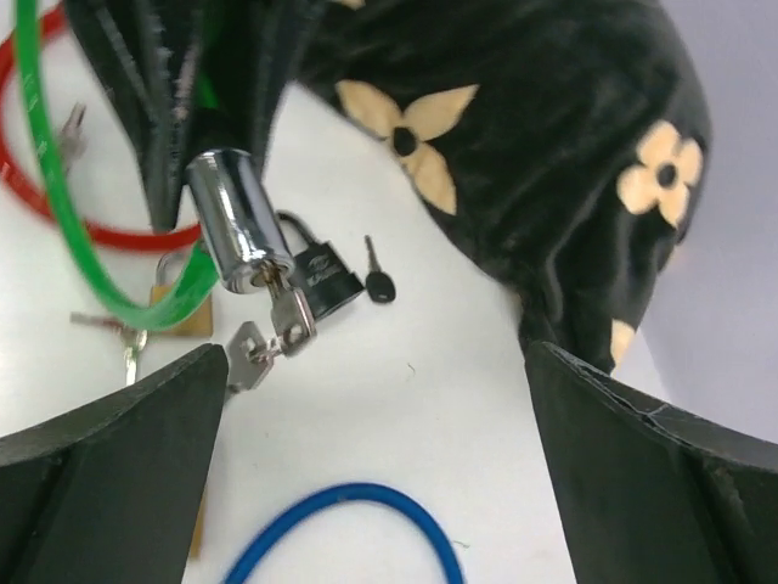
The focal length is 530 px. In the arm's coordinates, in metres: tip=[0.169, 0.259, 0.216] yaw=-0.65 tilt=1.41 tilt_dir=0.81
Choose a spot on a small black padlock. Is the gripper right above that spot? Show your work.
Small black padlock: at (322, 276)
Going straight down, the gripper lands at: (175, 462)
Gap right in the picture ≈ 0.073 m
Gap up in the picture ≈ 0.133 m
Picture right, in the arm's axes = (cos(yaw), sin(yaw)) = (cos(-0.65), sin(-0.65)) = (0.796, -0.605)
Picture up, in the arm's axes = (-sin(yaw), cos(yaw)) = (0.605, 0.796)
Move = gap right × picture right + gap up × picture up = 0.073 × (0.796, -0.605) + 0.133 × (0.605, 0.796) = (0.139, 0.062) m
Target = tip + move = (0.169, 0.259) + (0.139, 0.062) = (0.308, 0.321) m
Distance to move = √(0.139² + 0.062²) = 0.152 m
Lined up (within 0.02 m)? 0.152 ≥ 0.02, so no
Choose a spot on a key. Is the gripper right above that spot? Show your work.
Key: at (379, 285)
Going straight down, the gripper lands at: (175, 462)
Gap right in the picture ≈ 0.137 m
Gap up in the picture ≈ 0.155 m
Picture right, in the arm's axes = (cos(yaw), sin(yaw)) = (cos(-0.65), sin(-0.65)) = (0.796, -0.605)
Picture up, in the arm's axes = (-sin(yaw), cos(yaw)) = (0.605, 0.796)
Move = gap right × picture right + gap up × picture up = 0.137 × (0.796, -0.605) + 0.155 × (0.605, 0.796) = (0.203, 0.040) m
Target = tip + move = (0.169, 0.259) + (0.203, 0.040) = (0.372, 0.299) m
Distance to move = √(0.203² + 0.040²) = 0.207 m
Lined up (within 0.02 m)? 0.207 ≥ 0.02, so no
